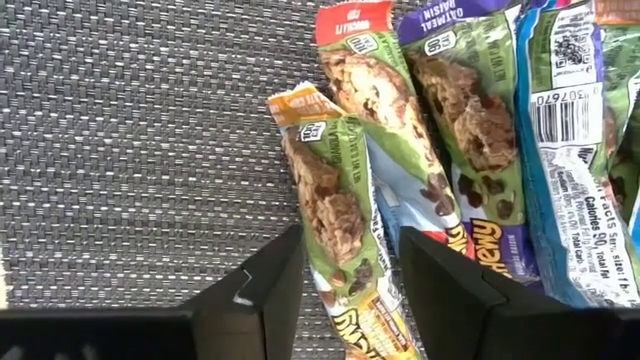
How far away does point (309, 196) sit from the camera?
112mm

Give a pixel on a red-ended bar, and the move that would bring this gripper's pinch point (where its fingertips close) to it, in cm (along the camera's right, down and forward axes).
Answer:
(375, 80), offset (0.7, -5.3, -0.2)

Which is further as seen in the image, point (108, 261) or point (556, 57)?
point (108, 261)

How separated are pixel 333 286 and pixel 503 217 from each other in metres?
0.070

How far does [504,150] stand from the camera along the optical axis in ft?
0.375

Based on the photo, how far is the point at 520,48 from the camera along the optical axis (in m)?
0.107

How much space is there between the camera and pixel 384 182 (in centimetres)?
12.4

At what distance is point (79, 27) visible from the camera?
115 millimetres

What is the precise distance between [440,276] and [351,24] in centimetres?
8.4

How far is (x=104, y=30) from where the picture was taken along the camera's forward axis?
4.58 inches

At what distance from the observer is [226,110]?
0.127 m

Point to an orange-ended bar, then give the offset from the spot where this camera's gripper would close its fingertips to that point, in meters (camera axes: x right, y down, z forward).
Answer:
(330, 190), offset (-0.008, -0.017, 0.000)

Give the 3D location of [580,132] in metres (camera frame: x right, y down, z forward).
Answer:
(0.083, -0.016, 0.104)

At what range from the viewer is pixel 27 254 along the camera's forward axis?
131 millimetres

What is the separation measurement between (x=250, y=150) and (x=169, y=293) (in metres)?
0.073

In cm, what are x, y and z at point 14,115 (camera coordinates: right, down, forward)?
(-11.5, -2.5, 11.9)

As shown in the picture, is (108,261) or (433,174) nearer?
(433,174)

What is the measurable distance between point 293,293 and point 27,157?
0.119 m
